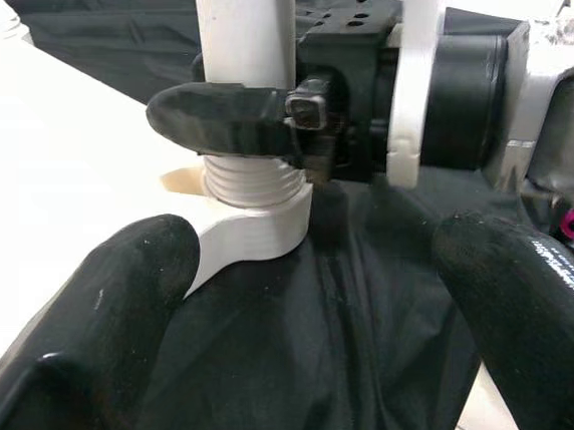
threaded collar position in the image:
(x=251, y=183)
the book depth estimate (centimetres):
not visible
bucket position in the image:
not in this picture
